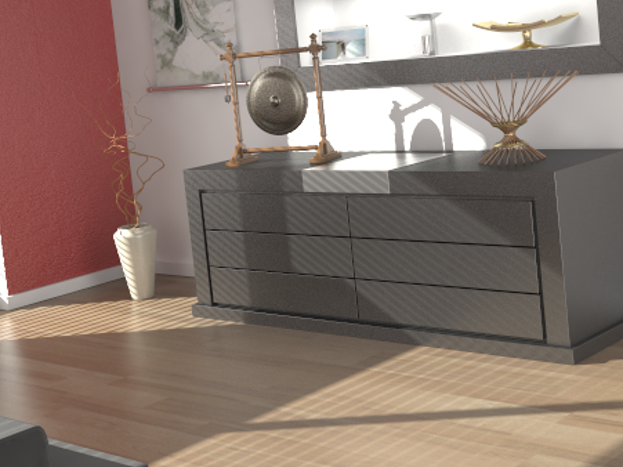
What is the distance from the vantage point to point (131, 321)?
5.08 metres

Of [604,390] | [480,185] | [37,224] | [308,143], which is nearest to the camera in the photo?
[604,390]

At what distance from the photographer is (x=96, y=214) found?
19.3 ft

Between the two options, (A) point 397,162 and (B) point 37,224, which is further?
(B) point 37,224

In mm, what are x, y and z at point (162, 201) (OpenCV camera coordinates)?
(-725, -158, 5927)

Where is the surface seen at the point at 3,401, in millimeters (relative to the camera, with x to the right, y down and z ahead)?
(-1031, 560, 4109)

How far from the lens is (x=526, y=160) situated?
4.14 meters

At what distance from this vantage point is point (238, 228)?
4800 millimetres

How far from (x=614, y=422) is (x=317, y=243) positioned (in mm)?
1486

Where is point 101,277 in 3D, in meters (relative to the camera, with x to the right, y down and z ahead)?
(-1.01, 0.21, 5.91)

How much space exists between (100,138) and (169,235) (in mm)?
577

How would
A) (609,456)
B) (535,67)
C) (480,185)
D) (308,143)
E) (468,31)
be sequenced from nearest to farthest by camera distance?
(609,456)
(480,185)
(535,67)
(468,31)
(308,143)

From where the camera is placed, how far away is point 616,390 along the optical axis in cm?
363

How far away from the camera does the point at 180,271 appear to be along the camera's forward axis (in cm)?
590

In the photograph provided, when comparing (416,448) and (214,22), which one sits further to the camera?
(214,22)

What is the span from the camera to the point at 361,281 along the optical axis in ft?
14.5

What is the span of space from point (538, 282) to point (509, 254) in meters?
0.13

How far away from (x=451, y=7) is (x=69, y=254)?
2.17m

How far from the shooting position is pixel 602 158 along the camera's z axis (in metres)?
4.05

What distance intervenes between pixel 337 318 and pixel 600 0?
4.83 feet

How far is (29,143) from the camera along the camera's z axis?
558cm

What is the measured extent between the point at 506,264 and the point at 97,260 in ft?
8.27

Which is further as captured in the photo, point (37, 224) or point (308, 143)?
point (37, 224)
